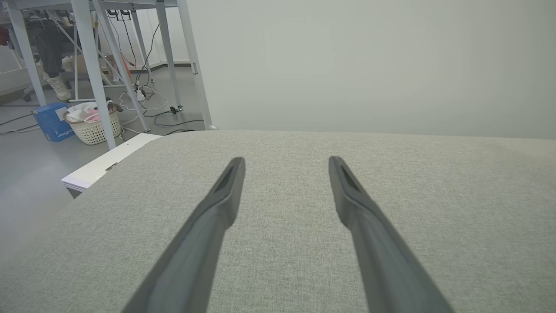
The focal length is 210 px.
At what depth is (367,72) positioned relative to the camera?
0.559m

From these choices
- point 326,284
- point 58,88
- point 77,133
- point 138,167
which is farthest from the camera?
point 58,88

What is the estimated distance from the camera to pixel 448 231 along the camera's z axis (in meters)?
0.217

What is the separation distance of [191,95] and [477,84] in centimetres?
186.7

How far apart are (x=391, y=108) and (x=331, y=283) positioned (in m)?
0.552

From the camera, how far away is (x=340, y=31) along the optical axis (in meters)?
0.517

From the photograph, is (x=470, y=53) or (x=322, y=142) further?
(x=470, y=53)

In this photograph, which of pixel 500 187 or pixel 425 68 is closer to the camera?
pixel 500 187

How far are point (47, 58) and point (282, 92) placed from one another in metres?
2.166

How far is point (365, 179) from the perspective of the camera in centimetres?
29.1

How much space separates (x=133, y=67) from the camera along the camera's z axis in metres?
2.289

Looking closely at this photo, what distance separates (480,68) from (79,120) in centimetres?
164.5

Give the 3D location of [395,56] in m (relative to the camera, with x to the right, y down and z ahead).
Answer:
(0.299, -0.235, 0.525)

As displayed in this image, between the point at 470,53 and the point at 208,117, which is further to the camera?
the point at 208,117

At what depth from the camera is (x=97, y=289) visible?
18.6cm

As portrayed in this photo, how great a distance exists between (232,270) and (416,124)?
64.0 centimetres

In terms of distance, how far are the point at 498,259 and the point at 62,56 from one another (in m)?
2.633

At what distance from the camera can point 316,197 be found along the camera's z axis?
26.7 centimetres

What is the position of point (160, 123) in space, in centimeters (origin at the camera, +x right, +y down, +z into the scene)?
(-77.2, -17.2, 137.9)

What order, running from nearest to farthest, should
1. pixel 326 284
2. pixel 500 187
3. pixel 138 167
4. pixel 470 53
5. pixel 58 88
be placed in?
pixel 326 284 → pixel 500 187 → pixel 138 167 → pixel 470 53 → pixel 58 88

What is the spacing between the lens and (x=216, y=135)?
17.43 inches

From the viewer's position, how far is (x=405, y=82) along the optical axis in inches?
21.86

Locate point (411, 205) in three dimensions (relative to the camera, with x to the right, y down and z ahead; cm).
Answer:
(16.0, 6.7, 24.9)
